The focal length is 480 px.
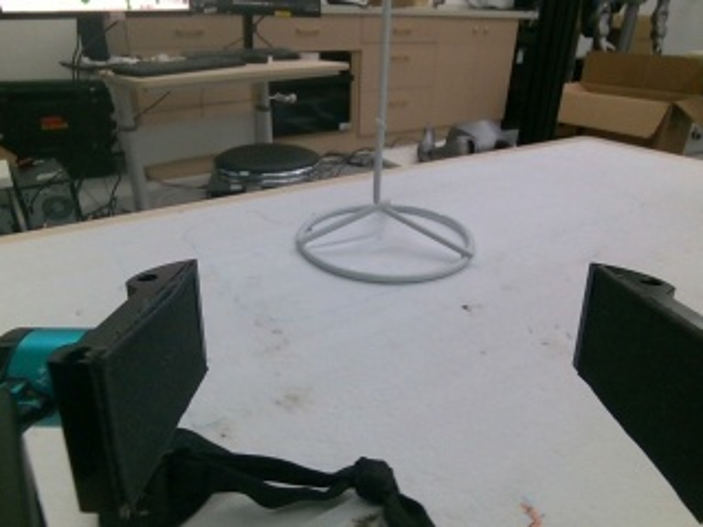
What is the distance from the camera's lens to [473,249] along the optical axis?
0.361 meters

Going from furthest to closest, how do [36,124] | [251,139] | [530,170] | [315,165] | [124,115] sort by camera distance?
[36,124] > [251,139] > [124,115] > [315,165] > [530,170]

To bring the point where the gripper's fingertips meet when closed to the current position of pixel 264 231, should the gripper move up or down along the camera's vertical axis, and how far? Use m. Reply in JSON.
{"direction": "up", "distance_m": 0.034}

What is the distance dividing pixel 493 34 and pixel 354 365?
3417mm

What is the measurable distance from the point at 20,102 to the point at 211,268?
8.452 ft

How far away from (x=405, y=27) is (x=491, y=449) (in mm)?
3003

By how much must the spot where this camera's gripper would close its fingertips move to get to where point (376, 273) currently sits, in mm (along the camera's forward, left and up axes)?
(221, -10, 1)

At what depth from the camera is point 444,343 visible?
0.863 feet

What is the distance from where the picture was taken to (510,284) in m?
0.322

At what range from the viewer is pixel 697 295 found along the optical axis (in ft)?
1.029

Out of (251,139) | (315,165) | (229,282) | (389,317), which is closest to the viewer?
(389,317)

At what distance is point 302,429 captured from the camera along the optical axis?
0.206 m

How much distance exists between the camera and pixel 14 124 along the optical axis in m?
2.297

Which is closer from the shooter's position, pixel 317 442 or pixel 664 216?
pixel 317 442

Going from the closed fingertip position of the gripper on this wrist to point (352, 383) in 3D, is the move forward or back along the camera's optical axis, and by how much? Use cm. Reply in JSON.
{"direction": "forward", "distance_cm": 11.9}

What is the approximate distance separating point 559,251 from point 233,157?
118.7 cm

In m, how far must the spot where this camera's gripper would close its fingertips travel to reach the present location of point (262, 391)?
0.134

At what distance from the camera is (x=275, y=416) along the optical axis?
0.697ft

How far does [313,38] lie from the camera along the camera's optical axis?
8.050 ft

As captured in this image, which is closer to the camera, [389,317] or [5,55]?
[389,317]

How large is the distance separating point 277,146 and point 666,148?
1.554m

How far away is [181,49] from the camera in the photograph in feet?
7.473

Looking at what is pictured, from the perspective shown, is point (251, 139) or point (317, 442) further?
point (251, 139)

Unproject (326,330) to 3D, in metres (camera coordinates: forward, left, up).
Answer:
(0.272, 0.014, -0.038)

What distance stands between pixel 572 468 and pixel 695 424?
139 mm

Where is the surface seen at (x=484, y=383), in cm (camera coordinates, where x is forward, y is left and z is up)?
(23.5, -6.5, -5.9)

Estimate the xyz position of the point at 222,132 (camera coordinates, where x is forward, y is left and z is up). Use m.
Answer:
(1.923, 0.521, 0.530)
